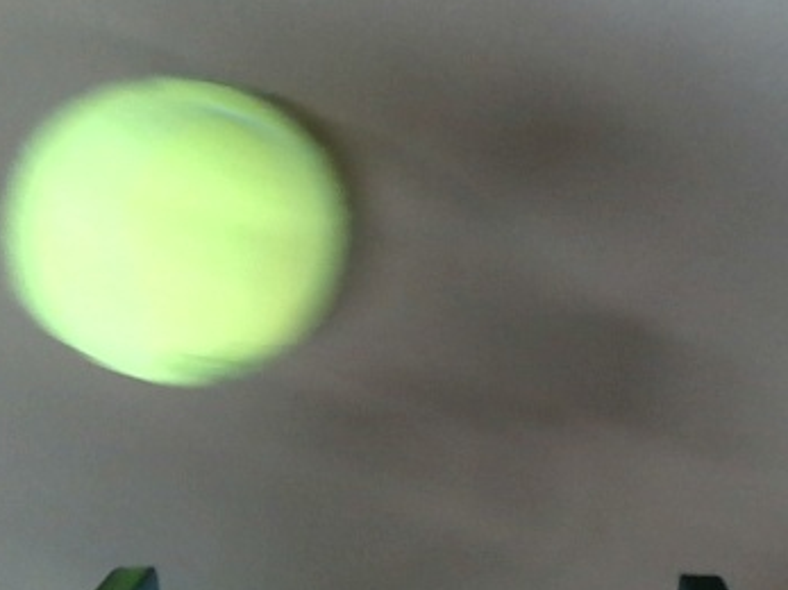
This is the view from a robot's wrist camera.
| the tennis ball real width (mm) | 91 |
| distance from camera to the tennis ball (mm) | 203 |
